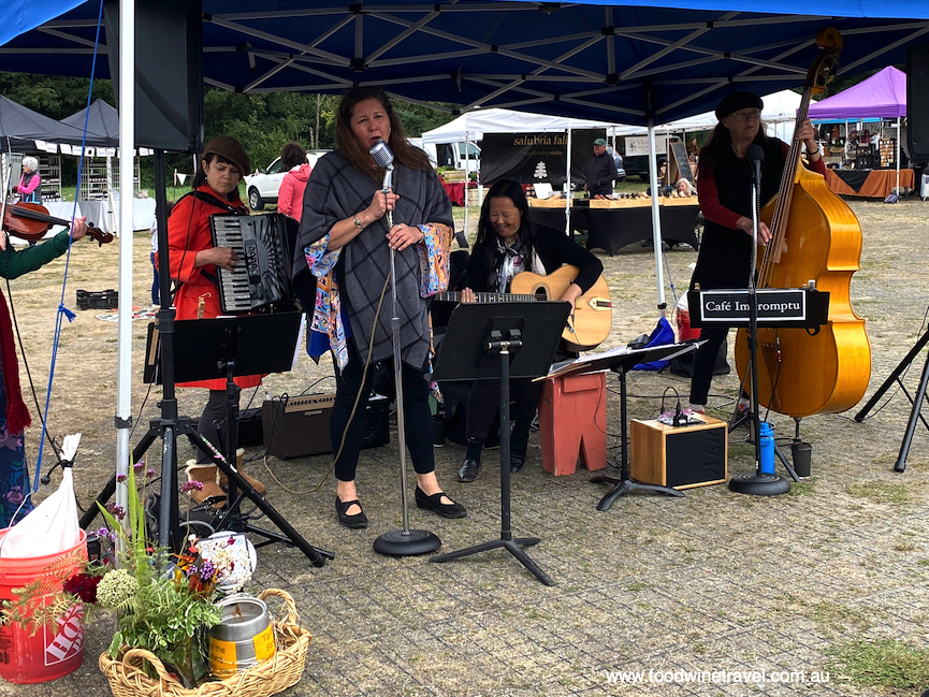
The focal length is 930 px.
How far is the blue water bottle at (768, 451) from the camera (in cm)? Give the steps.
Endpoints: (766, 421), (766, 473)
True size ≈ 24.8 cm
Apparent size = 473 - 421 = 52 px
Depth = focal length * true size / apparent size = 930 * 24.8 / 52 = 443.5 cm
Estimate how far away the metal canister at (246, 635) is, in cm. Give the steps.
Endpoints: (234, 594), (234, 674)
True size ≈ 23.2 cm
Apparent size = 674 - 594 = 80 px
Depth = focal length * true size / apparent size = 930 * 23.2 / 80 = 269.7 cm
